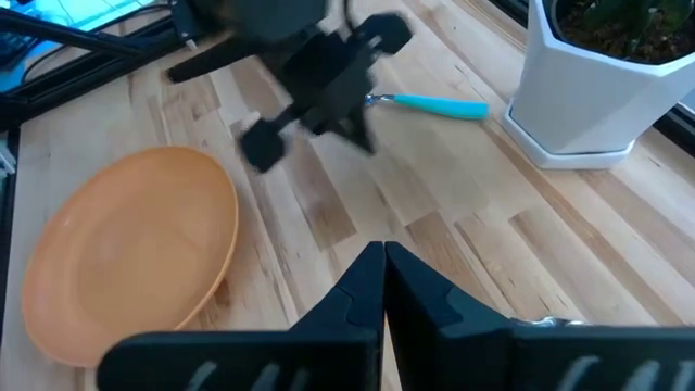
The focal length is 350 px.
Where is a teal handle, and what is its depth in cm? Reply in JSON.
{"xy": [457, 109], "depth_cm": 41.3}
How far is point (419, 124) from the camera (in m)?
0.426
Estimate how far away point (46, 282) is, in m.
0.410
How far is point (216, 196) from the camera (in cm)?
42.3
